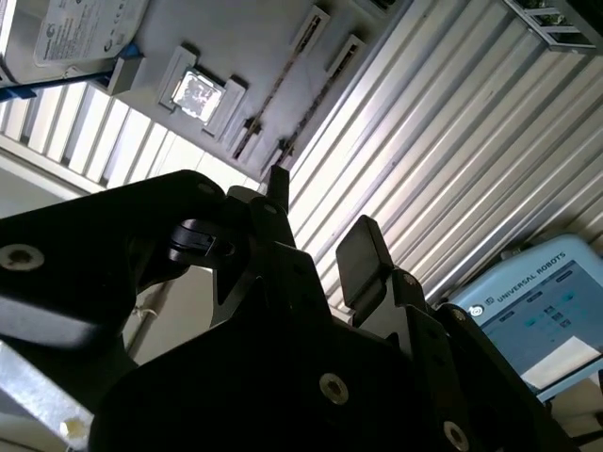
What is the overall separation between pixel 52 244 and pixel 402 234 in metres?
0.37

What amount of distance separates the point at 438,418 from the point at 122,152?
0.38m

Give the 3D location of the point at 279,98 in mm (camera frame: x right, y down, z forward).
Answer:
(-19, -113, 331)

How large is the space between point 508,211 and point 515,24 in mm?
178

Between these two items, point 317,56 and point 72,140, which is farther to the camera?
point 72,140

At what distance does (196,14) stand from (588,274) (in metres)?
0.45

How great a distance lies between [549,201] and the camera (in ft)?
1.26

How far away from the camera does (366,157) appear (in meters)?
0.36

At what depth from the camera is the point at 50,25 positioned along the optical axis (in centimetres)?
20.3

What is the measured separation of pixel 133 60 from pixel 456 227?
347 millimetres

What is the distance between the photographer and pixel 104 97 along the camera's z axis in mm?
340

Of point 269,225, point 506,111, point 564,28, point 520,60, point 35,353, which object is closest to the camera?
point 35,353

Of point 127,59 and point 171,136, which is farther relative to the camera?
point 171,136

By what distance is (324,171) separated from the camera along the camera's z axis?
373 mm

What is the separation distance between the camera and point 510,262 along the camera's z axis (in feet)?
1.25

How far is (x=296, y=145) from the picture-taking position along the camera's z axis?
1.155ft

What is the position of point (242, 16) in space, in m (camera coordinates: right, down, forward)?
(-0.047, -0.170, 0.301)

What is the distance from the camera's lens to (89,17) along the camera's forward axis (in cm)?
23.1

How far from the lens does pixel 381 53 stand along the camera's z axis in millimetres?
320

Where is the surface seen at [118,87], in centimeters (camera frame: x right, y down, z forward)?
(-14.9, -11.3, 30.2)

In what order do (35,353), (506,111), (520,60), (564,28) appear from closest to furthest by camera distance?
(35,353) < (564,28) < (520,60) < (506,111)

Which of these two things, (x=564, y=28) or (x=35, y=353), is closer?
(x=35, y=353)

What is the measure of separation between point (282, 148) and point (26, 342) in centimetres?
29.7
